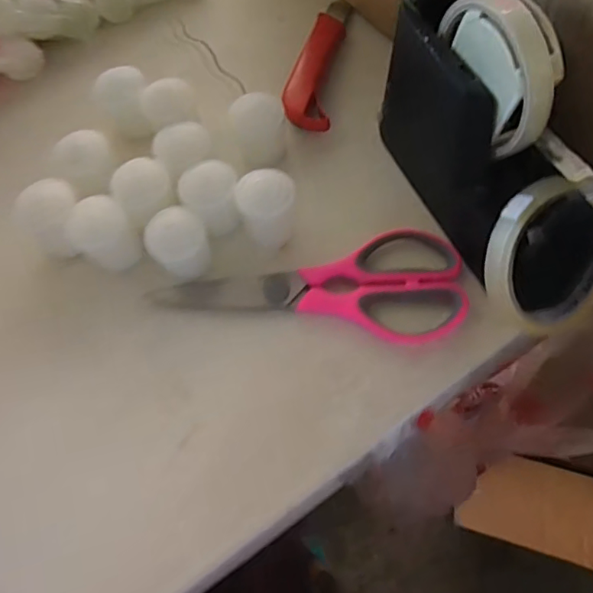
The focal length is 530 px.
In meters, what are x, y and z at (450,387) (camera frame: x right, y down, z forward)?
(0.093, 0.055, 0.320)

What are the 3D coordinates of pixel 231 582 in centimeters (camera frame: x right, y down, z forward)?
(-5.1, 22.3, 41.1)

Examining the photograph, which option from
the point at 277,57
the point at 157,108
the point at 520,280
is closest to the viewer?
the point at 520,280

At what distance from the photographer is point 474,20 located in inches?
10.88

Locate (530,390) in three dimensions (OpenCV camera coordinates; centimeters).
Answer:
(22.9, 9.2, 51.6)

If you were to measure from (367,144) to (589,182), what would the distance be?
181 mm

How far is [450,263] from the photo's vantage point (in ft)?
1.137

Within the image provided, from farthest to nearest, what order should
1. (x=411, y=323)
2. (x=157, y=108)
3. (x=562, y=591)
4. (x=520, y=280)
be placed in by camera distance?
(x=562, y=591), (x=157, y=108), (x=411, y=323), (x=520, y=280)

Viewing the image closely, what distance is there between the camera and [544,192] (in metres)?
0.291

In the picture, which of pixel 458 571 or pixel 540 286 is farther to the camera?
pixel 458 571

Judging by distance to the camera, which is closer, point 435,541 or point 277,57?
point 277,57

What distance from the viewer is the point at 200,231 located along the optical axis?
0.343 m

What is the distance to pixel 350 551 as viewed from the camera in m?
0.925

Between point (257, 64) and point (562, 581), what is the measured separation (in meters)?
0.932

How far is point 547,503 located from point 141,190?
2.211 feet

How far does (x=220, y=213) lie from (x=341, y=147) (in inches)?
4.54

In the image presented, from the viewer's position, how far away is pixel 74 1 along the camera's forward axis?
451 mm

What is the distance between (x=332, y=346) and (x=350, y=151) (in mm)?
156

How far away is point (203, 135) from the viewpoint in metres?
0.368

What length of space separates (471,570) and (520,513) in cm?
27.3

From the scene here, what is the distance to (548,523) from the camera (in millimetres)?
704

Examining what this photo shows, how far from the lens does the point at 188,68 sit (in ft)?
1.437
